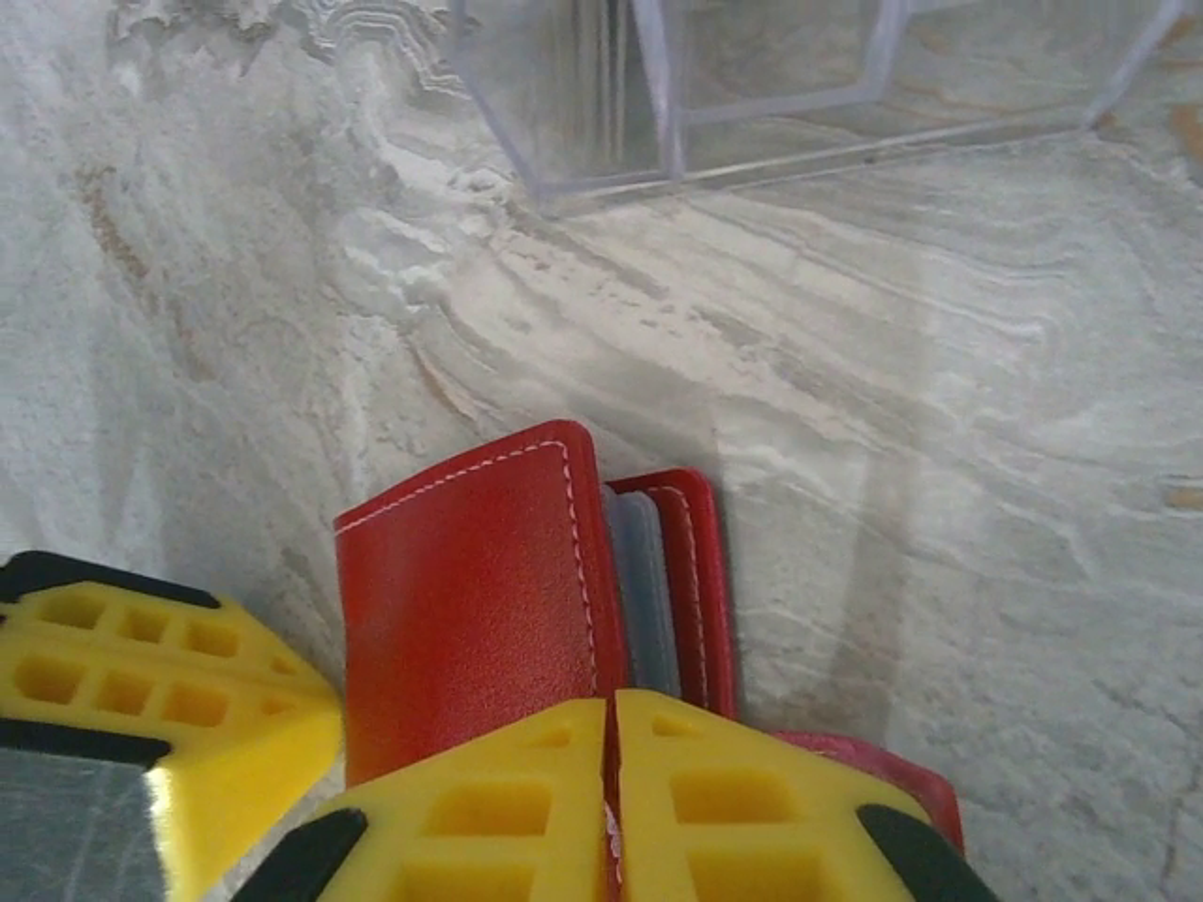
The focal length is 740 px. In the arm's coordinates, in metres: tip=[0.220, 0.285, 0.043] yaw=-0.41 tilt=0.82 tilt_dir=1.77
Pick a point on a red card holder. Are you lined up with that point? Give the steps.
Red card holder: pixel (478, 581)
Going straight down, the gripper lands at: (694, 704)
Offset right in the image ≈ -0.028 m
Offset up in the image ≈ 0.019 m
Image right, in the arm's axes = (cos(yaw), sin(yaw)) = (cos(-0.41), sin(-0.41)) = (0.917, -0.399)
Image up, in the arm's axes = (-sin(yaw), cos(yaw)) = (0.399, 0.917)
Move = offset right * image right + offset up * image up = -0.028 * (0.917, -0.399) + 0.019 * (0.399, 0.917) = (-0.018, 0.029) m
New position = tip + move = (0.220, 0.285) + (-0.018, 0.029) = (0.202, 0.314) m
Length of the move = sqrt((-0.018)^2 + 0.029^2) = 0.034 m
Lined up (within 0.02 m)? 0.034 >= 0.02, so no
